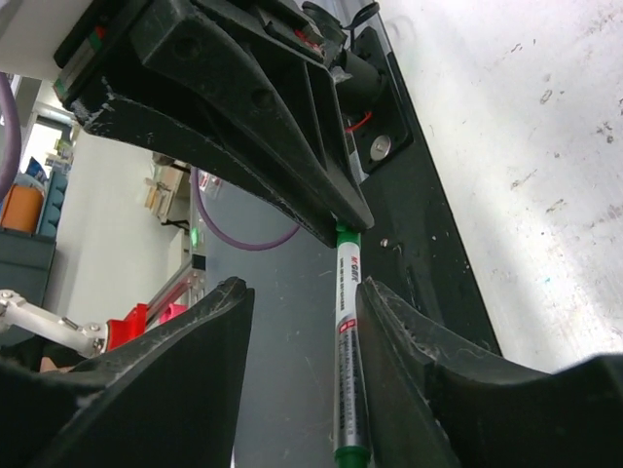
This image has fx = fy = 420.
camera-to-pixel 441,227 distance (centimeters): 38.2
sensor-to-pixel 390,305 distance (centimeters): 11.0
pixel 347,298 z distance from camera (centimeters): 16.2
